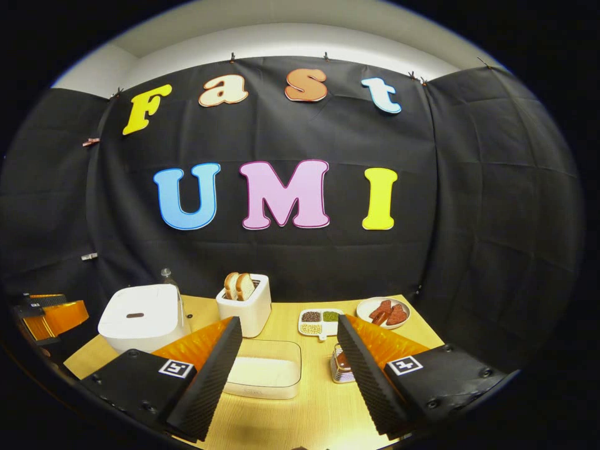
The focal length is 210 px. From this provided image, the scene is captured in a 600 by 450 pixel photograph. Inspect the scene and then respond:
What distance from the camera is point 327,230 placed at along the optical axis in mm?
822

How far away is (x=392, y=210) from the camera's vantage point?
2.762 feet

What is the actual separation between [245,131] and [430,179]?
908 millimetres

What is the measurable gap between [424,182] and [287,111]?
742 millimetres

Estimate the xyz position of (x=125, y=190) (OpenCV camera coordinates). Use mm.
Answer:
(-761, -184, 619)

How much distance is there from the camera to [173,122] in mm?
627

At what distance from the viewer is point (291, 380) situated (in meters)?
0.337

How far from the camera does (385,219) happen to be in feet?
2.770

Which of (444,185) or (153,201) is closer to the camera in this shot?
(153,201)

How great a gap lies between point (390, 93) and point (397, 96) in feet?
0.155

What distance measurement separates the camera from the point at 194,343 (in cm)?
8.6

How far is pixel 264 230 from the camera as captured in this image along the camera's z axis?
2.600 feet

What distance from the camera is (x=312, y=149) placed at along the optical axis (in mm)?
759

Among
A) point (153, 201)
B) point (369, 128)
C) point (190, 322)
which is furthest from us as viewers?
point (369, 128)

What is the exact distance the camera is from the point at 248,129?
0.709 m

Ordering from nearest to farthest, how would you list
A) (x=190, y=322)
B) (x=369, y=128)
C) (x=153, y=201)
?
(x=190, y=322)
(x=153, y=201)
(x=369, y=128)

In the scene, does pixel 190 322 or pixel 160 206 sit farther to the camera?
pixel 160 206

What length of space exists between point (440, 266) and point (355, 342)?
1012 millimetres

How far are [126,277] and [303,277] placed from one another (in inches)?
34.82

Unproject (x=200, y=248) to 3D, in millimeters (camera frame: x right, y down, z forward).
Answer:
(-421, 111, 768)

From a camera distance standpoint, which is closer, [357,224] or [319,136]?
[319,136]

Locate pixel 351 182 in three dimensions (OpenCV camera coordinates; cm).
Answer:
(21.6, -20.3, 80.0)

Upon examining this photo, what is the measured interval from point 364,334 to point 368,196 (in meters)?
0.788
